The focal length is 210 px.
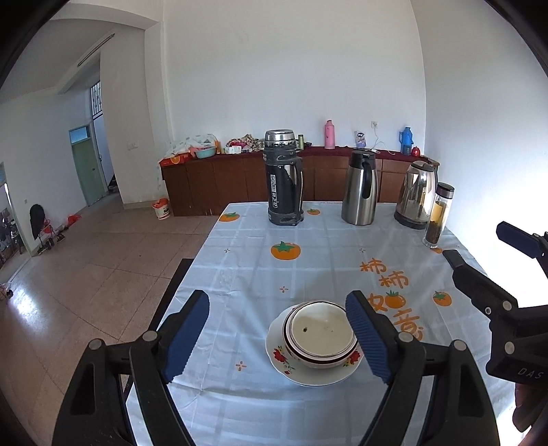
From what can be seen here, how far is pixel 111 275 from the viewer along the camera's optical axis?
1.816 meters

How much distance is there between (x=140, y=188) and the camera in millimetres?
3192

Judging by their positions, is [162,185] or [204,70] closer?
[204,70]

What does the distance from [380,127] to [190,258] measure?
2783 millimetres

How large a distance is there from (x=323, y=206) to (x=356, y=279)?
1.471 ft

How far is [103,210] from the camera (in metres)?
3.629

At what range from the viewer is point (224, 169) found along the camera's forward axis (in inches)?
95.94

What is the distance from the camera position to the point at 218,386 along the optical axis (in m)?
0.301

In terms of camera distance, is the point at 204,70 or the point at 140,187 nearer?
the point at 204,70

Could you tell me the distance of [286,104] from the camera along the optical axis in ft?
7.573

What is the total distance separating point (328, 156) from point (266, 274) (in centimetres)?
202.6

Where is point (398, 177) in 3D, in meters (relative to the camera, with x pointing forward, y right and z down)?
(2.181, 1.493, -0.719)

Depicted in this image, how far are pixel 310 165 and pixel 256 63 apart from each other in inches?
62.05

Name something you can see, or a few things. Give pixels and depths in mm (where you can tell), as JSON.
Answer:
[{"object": "flowered plate", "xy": [313, 376], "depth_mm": 288}, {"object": "shiny kettle", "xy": [417, 195], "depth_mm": 656}, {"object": "steel carafe", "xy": [360, 188], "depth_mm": 669}, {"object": "bowl", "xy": [321, 338]}, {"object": "desk", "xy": [308, 271], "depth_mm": 553}, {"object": "glass tea bottle", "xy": [438, 215]}]

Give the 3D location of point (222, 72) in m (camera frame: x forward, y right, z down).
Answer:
(2.132, -0.721, -2.190)

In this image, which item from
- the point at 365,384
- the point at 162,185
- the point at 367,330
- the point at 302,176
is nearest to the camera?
the point at 367,330

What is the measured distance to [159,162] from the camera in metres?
2.376

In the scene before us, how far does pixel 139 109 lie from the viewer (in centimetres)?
241.2
